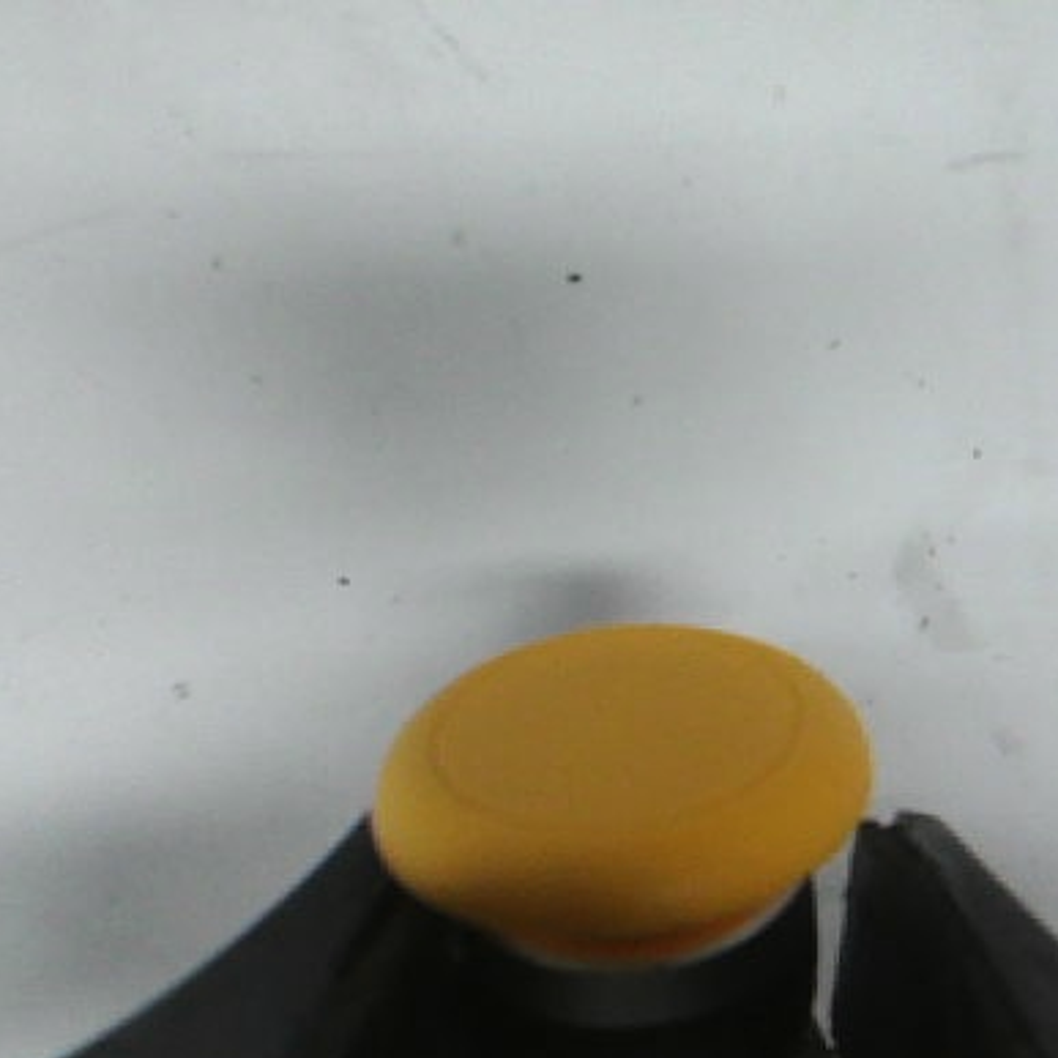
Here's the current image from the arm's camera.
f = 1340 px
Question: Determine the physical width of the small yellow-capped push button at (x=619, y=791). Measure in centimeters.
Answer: Looks like 3.7cm.

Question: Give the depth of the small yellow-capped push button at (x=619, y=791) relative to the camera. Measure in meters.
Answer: Depth: 0.099m.

